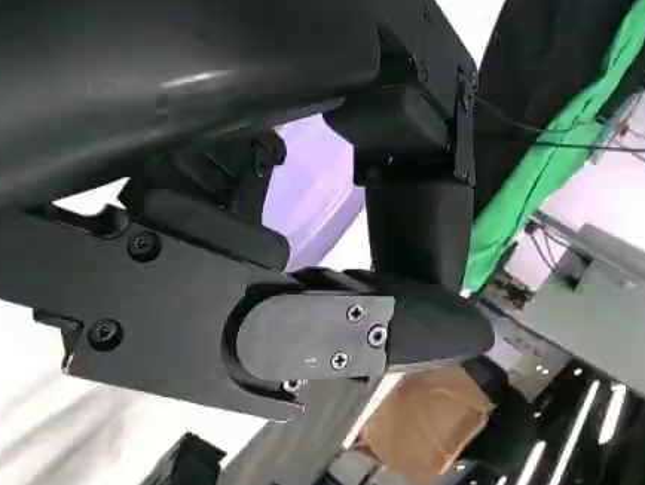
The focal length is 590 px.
Operator: Please compare the spot at x=396, y=403 and the spot at x=541, y=85 and say which is nearer to the camera.
Robot: spot at x=541, y=85
Operator: Please compare the spot at x=549, y=173 and the spot at x=293, y=240 and say which is nearer to the camera.
Robot: spot at x=293, y=240
Operator: Please compare the spot at x=532, y=134 and the spot at x=595, y=394 and say which is nearer to the camera.
Robot: spot at x=532, y=134
Operator: What is the distance between the camera and the spot at x=2, y=307 in centimetres?
Robot: 25.0
